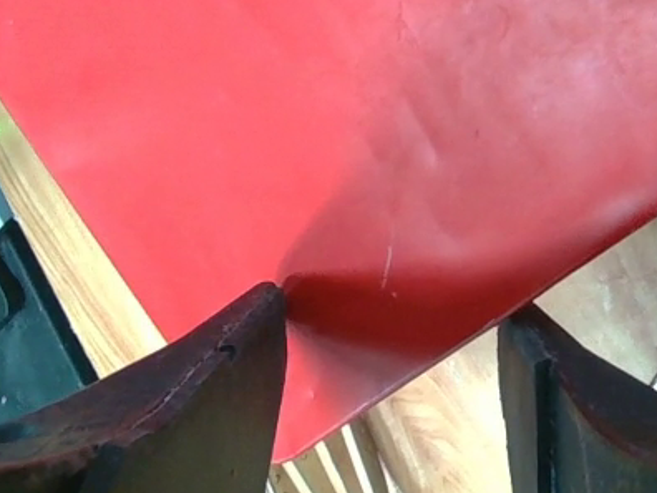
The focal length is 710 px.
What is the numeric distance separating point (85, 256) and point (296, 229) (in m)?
0.216

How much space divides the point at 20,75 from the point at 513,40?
12.5cm

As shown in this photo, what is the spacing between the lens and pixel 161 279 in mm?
171

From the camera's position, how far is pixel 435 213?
12.3 cm

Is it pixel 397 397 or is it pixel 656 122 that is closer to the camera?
pixel 656 122

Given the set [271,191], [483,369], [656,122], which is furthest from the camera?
[483,369]

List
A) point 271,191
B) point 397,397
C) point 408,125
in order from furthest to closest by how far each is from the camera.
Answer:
point 397,397 → point 271,191 → point 408,125

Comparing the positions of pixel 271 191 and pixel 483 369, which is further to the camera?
pixel 483 369

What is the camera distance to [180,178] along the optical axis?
158 millimetres

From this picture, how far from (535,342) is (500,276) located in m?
0.015

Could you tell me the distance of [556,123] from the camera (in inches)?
4.17

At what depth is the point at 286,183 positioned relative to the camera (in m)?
0.141

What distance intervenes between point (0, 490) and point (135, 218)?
0.122 m

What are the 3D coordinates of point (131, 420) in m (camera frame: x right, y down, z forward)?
(-0.022, 0.020, 0.087)

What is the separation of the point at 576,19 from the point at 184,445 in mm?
79

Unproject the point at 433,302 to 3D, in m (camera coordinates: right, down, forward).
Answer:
(0.020, 0.010, 0.129)

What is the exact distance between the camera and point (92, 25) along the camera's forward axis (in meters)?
0.158

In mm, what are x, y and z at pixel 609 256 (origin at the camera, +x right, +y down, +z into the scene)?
(70, 3, 170)

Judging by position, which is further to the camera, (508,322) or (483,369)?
(483,369)

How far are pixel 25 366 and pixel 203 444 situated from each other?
1.114ft

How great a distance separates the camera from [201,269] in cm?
16.3

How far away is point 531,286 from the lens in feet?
0.384

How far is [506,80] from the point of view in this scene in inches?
4.26
